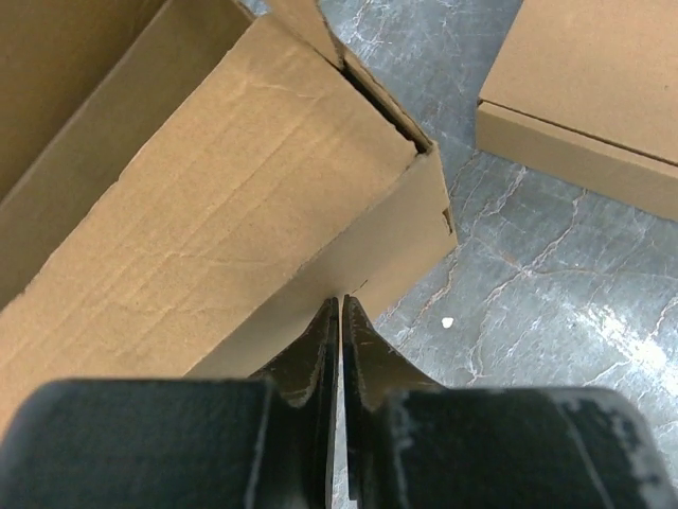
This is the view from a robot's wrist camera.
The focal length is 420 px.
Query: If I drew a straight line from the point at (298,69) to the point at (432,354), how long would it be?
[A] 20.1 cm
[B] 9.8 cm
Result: A
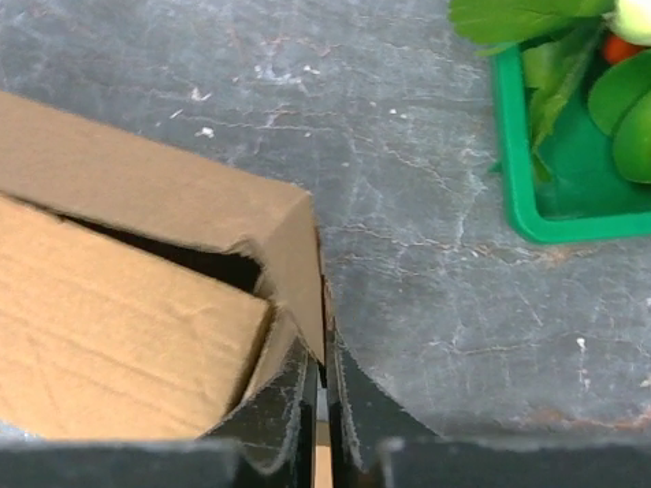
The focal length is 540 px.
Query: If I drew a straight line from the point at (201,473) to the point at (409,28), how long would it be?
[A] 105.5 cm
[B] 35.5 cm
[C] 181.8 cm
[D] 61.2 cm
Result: B
